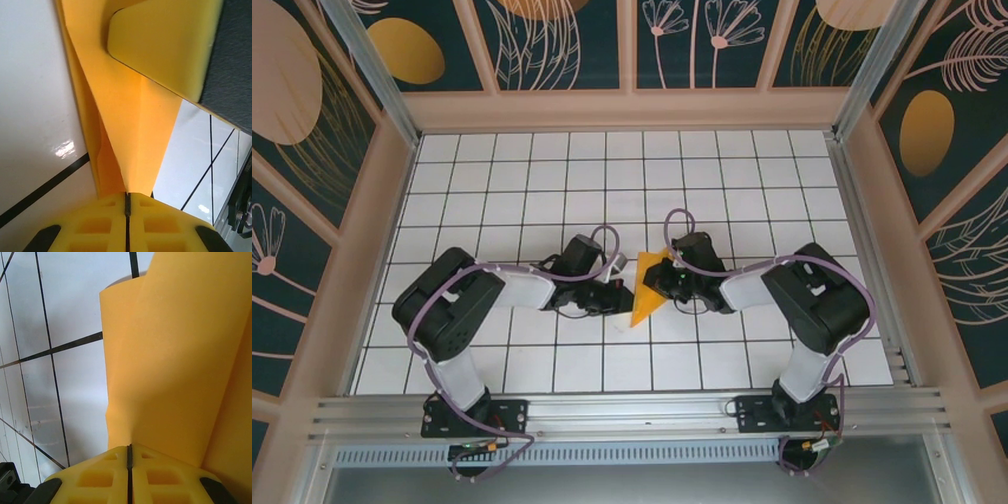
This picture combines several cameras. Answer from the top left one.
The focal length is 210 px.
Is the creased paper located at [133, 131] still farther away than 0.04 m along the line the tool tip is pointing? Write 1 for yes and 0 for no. 0
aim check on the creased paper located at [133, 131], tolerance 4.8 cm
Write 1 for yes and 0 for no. 1
